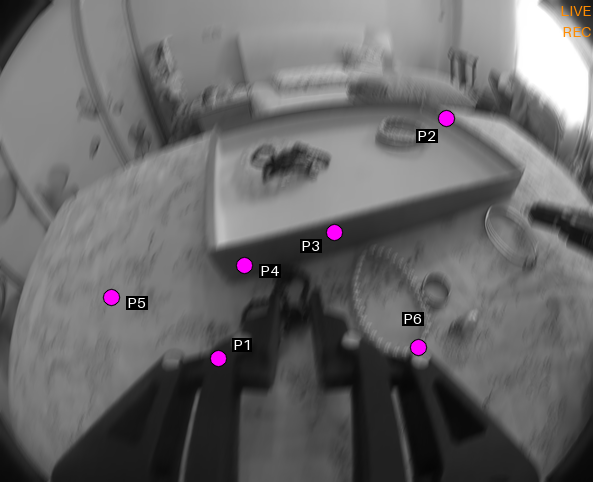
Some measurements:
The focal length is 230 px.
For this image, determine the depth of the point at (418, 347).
4.0 inches
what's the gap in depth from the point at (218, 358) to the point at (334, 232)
2.5 inches
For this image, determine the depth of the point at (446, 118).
9.6 inches
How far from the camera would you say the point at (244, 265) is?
5.2 inches
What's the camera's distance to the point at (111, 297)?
5.6 inches
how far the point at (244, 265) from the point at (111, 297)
5.1 inches
